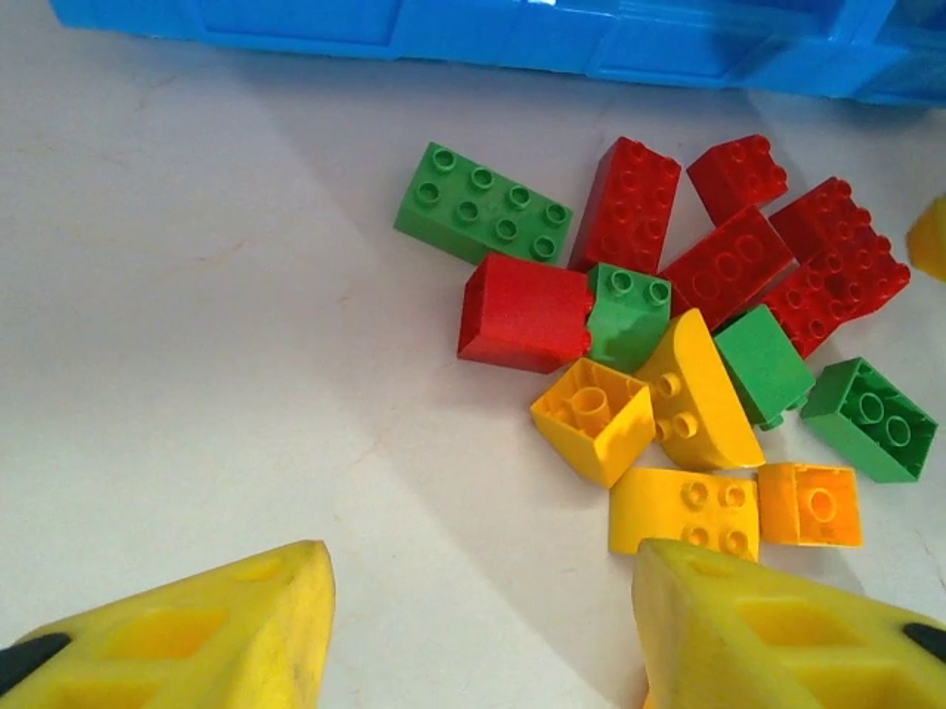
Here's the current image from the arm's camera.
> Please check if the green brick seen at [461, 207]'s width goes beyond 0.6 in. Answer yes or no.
Yes
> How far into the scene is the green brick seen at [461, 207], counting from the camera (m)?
Roughly 0.219 m.
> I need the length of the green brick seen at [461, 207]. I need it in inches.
around 2.4 in
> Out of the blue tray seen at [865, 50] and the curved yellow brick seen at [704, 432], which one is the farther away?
My answer is the blue tray.
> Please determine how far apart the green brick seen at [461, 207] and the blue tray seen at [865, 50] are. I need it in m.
I'd say 0.198 m.
